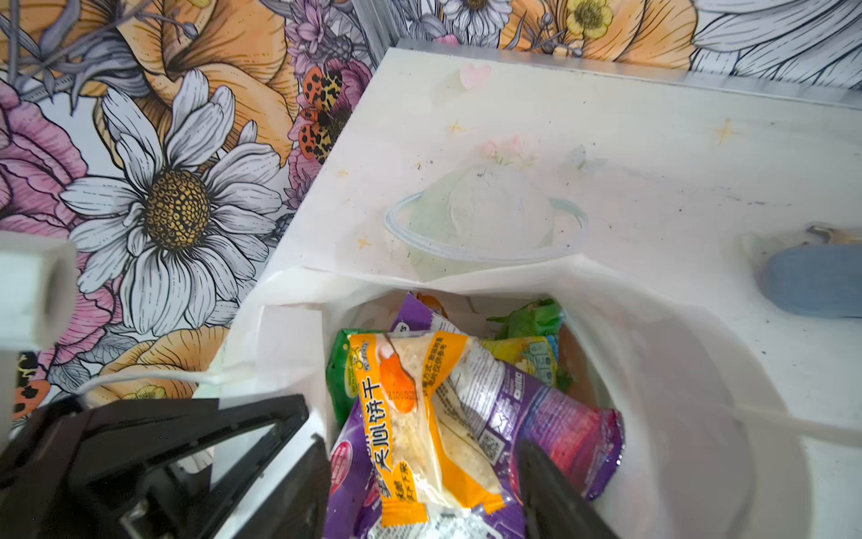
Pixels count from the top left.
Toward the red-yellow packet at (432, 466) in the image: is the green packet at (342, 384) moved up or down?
down

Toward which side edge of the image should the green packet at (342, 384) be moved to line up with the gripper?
right

